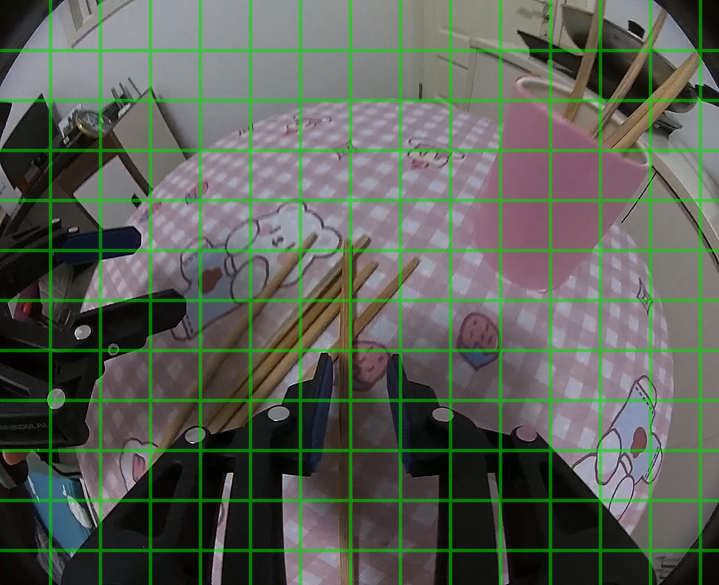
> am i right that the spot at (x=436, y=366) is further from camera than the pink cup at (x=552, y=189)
Yes.
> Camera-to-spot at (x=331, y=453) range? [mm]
122 millimetres.
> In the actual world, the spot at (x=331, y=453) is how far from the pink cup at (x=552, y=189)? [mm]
162 millimetres.
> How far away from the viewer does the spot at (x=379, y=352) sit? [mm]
145 millimetres.
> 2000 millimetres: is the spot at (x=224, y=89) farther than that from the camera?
No.
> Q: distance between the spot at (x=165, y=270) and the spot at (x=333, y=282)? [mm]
145 millimetres.
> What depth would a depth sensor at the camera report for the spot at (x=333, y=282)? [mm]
166 millimetres.
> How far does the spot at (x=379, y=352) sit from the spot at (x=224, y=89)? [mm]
1518 millimetres.
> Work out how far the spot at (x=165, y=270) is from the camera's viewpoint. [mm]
187 millimetres.
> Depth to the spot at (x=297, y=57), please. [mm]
995 millimetres.
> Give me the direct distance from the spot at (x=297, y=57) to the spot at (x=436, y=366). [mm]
1529 millimetres.
